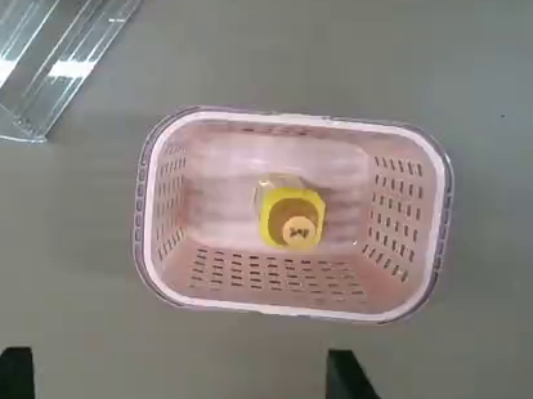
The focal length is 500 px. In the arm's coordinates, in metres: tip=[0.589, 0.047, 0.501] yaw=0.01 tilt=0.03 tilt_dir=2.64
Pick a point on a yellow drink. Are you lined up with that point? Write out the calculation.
Yellow drink: at (291, 219)
Going straight down, the gripper lands at: (219, 190)
Error right in the image ≈ 0.068 m
Error up in the image ≈ -0.003 m
Image right, in the arm's axes = (cos(yaw), sin(yaw)) = (cos(0.01), sin(0.01)) = (1.000, 0.010)
Image up, in the arm's axes = (-sin(yaw), cos(yaw)) = (-0.010, 1.000)
Move = error right × image right + error up × image up = 0.068 × (1.000, 0.010) + (-0.003) × (-0.010, 1.000) = (0.068, -0.002) m
New position = tip + move = (0.589, 0.047) + (0.068, -0.002) = (0.657, 0.045) m
Distance to move = √(0.068² + (-0.002)²) = 0.068 m
Lined up (within 0.02 m)? 0.068 ≥ 0.02, so no
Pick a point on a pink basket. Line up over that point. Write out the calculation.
Pink basket: at (285, 288)
Going straight down, the gripper lands at: (219, 190)
Error right in the image ≈ 0.075 m
Error up in the image ≈ -0.098 m
Image right, in the arm's axes = (cos(yaw), sin(yaw)) = (cos(0.01), sin(0.01)) = (1.000, 0.010)
Image up, in the arm's axes = (-sin(yaw), cos(yaw)) = (-0.010, 1.000)
Move = error right × image right + error up × image up = 0.075 × (1.000, 0.010) + (-0.098) × (-0.010, 1.000) = (0.076, -0.097) m
New position = tip + move = (0.589, 0.047) + (0.076, -0.097) = (0.665, -0.050) m
Distance to move = √(0.076² + (-0.097)²) = 0.123 m
Lined up before the move (within 0.02 m)? 0.123 ≥ 0.02, so no
